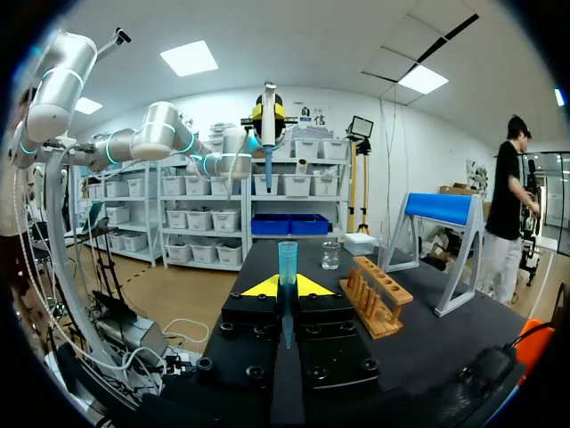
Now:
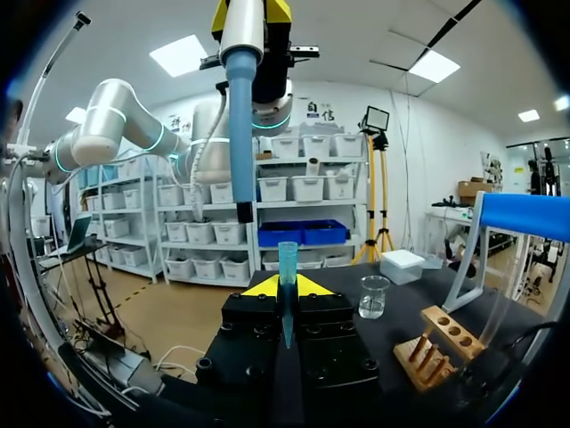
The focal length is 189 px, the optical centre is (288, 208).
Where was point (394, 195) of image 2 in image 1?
[374, 195]
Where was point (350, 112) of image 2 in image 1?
[340, 118]
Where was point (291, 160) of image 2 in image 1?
[283, 160]
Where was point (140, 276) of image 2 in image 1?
[139, 261]
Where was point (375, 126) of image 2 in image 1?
[359, 133]
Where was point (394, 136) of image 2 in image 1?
[380, 141]
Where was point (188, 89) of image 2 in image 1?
[192, 88]
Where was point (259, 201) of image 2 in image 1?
[253, 194]
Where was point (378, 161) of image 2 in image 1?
[361, 164]
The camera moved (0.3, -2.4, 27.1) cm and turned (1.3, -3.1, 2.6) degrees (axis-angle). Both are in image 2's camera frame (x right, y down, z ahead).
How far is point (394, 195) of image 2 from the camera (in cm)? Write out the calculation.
In image 1: (374, 195)
Lens distortion: too large to triangulate
Depth by eye ~ 227.1 cm
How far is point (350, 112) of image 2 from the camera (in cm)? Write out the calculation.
In image 1: (340, 118)
Lens distortion: too large to triangulate
Depth by eye ~ 222.1 cm
